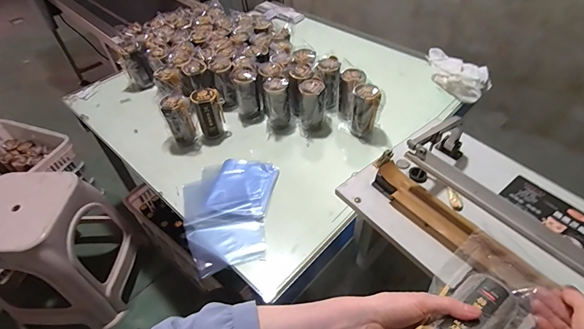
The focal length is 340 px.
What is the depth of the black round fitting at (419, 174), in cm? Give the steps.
Edge pixels: (409, 169), (426, 180)
Actual size ~ 3.9 cm
Size in the image = sqrt((426 - 409)**2 + (180 - 169)**2) = 20 px
Distance = focal length * actual size / size in the image = 340 * 3.9 / 20 = 66.3 cm
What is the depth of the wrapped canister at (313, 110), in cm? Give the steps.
Edge pixels: (311, 78), (312, 133)
Actual size ~ 15.5 cm
Size in the image = sqrt((312 - 311)**2 + (133 - 78)**2) = 55 px
Distance = focal length * actual size / size in the image = 340 * 15.5 / 55 = 95.8 cm
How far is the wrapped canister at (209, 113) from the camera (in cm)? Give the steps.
Edge pixels: (202, 88), (220, 137)
Actual size ~ 14.5 cm
Size in the image = sqrt((220 - 202)**2 + (137 - 88)**2) = 52 px
Distance = focal length * actual size / size in the image = 340 * 14.5 / 52 = 94.8 cm
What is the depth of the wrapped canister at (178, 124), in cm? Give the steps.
Edge pixels: (169, 95), (193, 144)
Actual size ~ 14.9 cm
Size in the image = sqrt((193 - 169)**2 + (144 - 95)**2) = 55 px
Distance = focal length * actual size / size in the image = 340 * 14.9 / 55 = 92.1 cm
